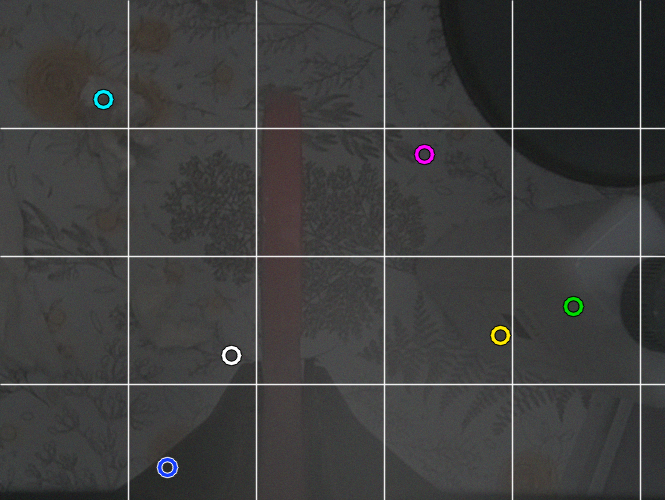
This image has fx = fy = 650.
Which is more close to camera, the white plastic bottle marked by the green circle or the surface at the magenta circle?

the white plastic bottle marked by the green circle

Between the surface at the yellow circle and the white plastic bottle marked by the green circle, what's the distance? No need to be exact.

91 millimetres

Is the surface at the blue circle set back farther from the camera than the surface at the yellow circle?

no

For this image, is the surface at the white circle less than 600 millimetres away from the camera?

yes

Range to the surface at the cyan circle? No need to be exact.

322 millimetres

